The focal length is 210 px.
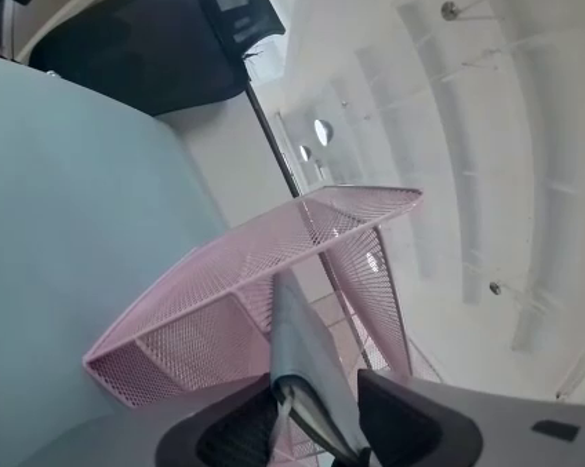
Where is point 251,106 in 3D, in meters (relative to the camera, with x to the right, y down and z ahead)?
(-0.125, -0.381, 0.596)

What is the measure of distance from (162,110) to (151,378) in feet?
1.797

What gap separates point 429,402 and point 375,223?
0.085m

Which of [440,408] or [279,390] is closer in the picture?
[440,408]

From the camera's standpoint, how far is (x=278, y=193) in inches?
26.03

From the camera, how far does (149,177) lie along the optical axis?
0.359 m

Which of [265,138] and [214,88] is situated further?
[265,138]

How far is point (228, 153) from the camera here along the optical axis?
62.2 cm

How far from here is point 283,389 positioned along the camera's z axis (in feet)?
0.234

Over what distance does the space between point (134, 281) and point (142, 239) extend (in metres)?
0.076

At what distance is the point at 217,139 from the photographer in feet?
2.001

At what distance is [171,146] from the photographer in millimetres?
501

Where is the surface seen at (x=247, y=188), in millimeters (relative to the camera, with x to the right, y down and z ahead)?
(-138, -142, 651)

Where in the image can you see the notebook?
(302,353)

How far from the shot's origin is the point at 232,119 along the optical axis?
1.965ft

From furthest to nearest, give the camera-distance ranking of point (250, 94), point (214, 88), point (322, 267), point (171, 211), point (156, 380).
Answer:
1. point (322, 267)
2. point (250, 94)
3. point (214, 88)
4. point (171, 211)
5. point (156, 380)

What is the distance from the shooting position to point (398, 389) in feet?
0.174

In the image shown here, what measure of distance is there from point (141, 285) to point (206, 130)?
52.6cm
